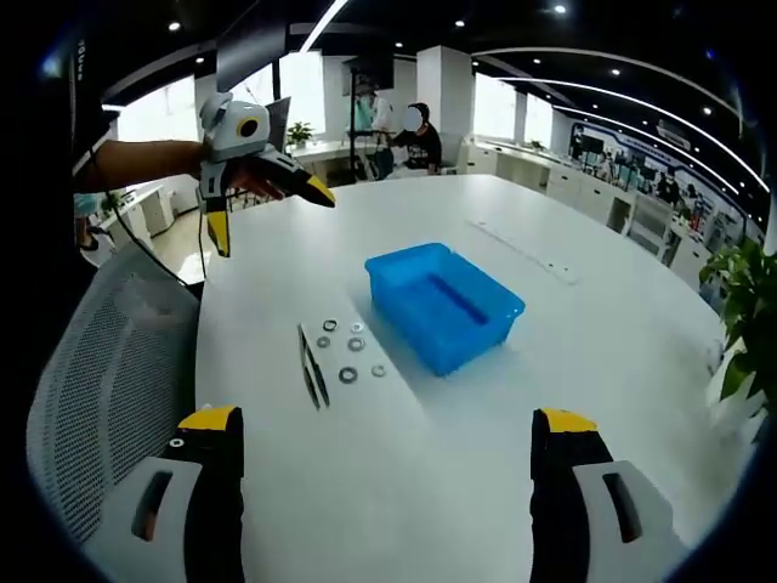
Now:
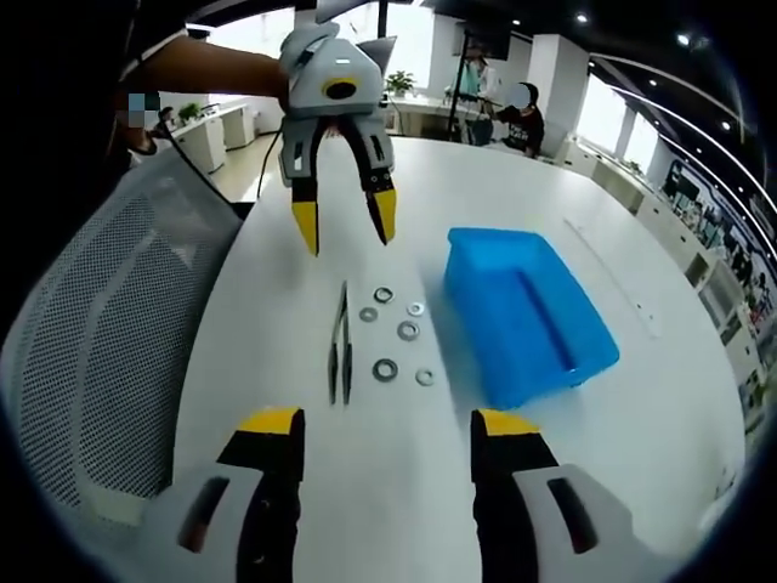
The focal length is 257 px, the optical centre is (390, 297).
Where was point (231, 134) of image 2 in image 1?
[152, 219]
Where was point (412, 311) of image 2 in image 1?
[354, 330]
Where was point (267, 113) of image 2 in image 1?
[182, 191]
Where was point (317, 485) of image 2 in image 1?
[327, 470]
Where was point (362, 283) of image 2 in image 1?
[311, 322]
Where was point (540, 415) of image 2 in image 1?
[479, 371]
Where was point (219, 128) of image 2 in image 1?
[140, 214]
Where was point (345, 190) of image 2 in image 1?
[276, 253]
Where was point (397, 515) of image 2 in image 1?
[395, 473]
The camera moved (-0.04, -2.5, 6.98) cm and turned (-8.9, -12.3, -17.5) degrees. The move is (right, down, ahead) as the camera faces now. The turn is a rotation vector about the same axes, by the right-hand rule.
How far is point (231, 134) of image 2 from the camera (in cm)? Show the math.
Match in image 1: (152, 219)
Lens distortion: too large to triangulate
Depth by eye ≈ 275.6 cm
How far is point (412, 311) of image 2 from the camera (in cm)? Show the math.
Match in image 1: (354, 330)
Lens distortion: small
Corrected for the turn = (354, 330) rotated by (8.9, 12.3, 17.5) degrees = (407, 286)
Disparity in y = 286 − 311 = -25 px
Pixels from centre = 286 − 297 = -11 px
Depth = (focal length × move down − pixels from centre × move ahead) / disparity = (257 × (-2.5) − (-11) × 6.98) / (-25) = (-642.5 − (-76.78)) / (-25) = -565.72 / (-25) = 22.6 cm
